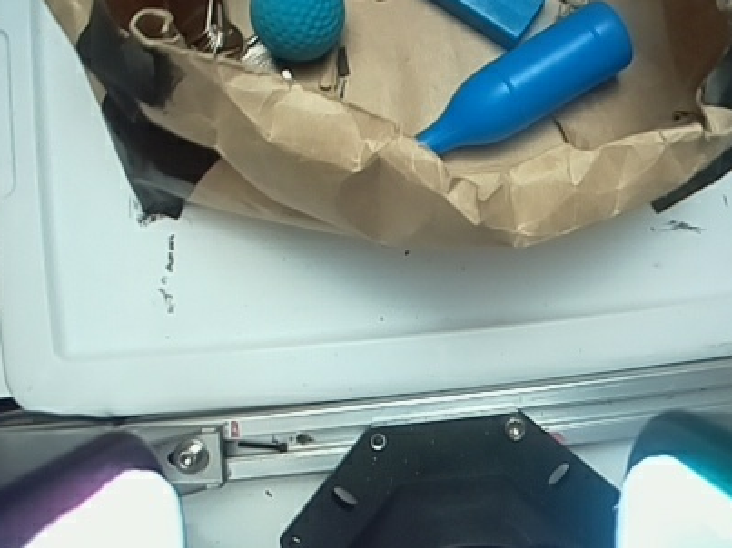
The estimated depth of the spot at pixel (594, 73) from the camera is 24.9 centimeters.
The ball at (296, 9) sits 25.3 centimeters from the camera.
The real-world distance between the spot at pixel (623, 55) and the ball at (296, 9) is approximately 14.1 centimeters.
